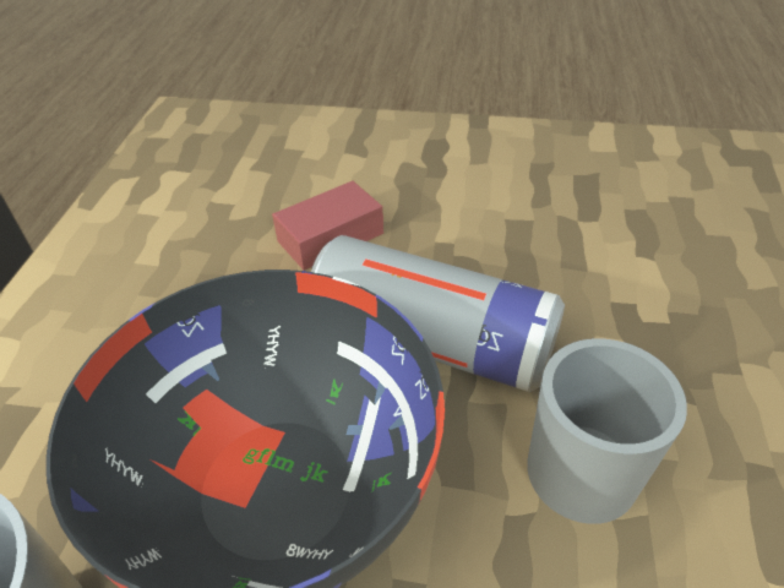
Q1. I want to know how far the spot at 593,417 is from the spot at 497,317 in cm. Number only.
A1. 7

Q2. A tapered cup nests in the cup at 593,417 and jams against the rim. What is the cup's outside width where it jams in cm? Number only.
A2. 5

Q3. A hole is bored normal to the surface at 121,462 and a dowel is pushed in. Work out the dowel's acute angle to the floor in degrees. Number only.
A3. 34

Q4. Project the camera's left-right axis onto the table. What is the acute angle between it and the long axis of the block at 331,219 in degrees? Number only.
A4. 35

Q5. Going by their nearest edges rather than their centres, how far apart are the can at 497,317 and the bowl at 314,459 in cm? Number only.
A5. 2

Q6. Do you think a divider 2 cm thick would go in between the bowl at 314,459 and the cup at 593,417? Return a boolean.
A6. True

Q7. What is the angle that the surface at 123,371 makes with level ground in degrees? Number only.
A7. 76

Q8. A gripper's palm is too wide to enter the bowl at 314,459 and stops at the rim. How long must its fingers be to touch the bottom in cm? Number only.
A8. 7

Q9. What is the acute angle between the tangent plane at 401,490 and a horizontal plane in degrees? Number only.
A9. 55

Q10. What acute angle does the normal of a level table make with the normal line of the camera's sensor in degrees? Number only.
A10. 45

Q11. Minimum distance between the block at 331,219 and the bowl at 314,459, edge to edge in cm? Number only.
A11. 8

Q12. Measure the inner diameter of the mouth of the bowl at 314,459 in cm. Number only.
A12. 15

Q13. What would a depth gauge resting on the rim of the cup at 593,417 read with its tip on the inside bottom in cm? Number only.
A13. 6

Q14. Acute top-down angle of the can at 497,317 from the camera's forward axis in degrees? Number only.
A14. 65

